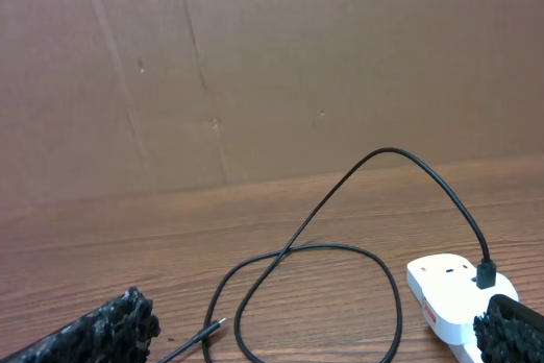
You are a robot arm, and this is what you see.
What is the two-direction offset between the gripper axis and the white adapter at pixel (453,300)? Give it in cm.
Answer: 10.0 centimeters right and 11.6 centimeters down.
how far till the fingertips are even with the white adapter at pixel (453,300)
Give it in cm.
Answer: About 12.7 centimeters.
